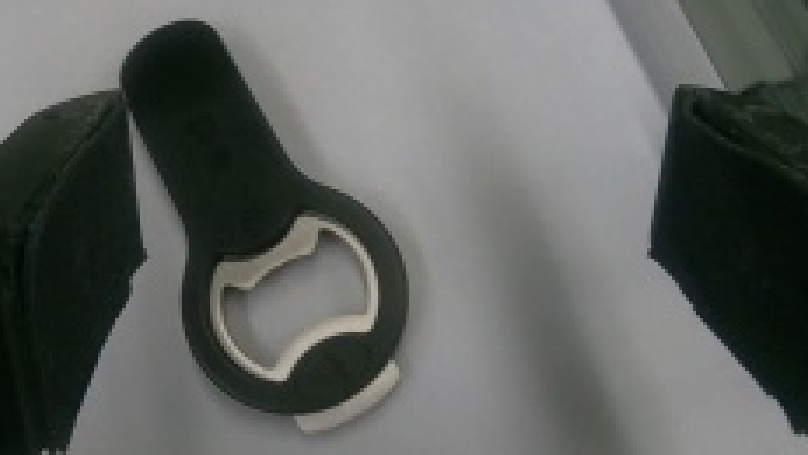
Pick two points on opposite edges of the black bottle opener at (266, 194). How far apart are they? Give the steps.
Physical size ≈ 8.2 cm
Edges: (229, 54), (328, 426)
Apparent size = √((328 − 229)² + (426 − 54)²) = 385 px
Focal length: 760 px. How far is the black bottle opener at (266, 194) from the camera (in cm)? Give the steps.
Depth = focal length × physical size ÷ apparent size = 760 × 8.2 ÷ 385 = 16.2 cm
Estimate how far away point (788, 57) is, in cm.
12.4
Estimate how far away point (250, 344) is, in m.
0.156
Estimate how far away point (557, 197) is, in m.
0.156
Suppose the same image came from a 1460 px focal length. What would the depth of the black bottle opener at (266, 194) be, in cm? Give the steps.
Depth = focal length × physical size ÷ apparent size = 1460 × 8.2 ÷ 385 = 31.1 cm
